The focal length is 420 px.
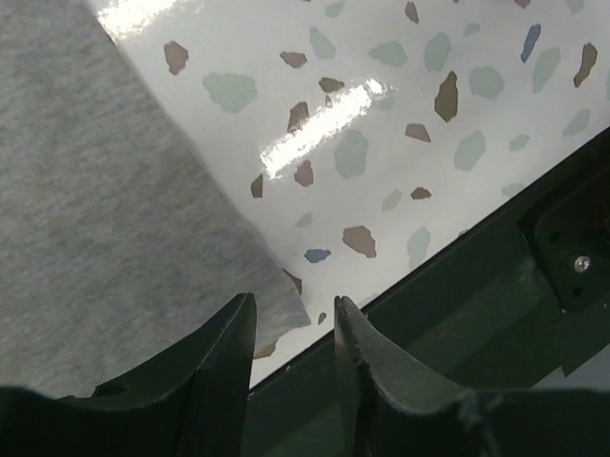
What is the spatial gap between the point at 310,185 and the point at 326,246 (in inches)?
1.16

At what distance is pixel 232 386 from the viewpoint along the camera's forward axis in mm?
103

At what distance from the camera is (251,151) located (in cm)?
17.2

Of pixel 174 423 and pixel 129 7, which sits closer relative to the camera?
pixel 174 423

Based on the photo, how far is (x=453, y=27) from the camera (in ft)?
0.576

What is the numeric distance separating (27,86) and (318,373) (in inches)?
6.72

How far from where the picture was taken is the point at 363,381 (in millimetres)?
76

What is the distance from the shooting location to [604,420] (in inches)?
1.23

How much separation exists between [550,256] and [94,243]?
0.698ft

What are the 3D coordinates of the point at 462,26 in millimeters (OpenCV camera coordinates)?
(66, -85, 176)

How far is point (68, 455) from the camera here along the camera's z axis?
0.041 metres

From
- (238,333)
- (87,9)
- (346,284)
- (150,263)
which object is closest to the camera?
(238,333)

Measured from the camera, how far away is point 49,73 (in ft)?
0.487

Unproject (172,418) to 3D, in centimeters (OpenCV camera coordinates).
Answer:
(-1.9, 2.7, 6.0)

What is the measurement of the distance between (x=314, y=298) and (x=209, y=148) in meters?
0.083

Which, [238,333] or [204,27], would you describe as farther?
[204,27]

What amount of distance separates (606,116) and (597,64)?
27 mm

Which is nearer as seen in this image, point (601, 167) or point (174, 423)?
point (174, 423)

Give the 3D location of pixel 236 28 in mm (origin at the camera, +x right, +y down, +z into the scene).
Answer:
(-25, -74, 157)

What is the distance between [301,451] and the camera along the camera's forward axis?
0.721ft

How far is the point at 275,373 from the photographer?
0.207 meters

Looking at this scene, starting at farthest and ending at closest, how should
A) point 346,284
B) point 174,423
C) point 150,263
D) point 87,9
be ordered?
point 346,284, point 150,263, point 87,9, point 174,423

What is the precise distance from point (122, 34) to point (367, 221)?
0.399 ft
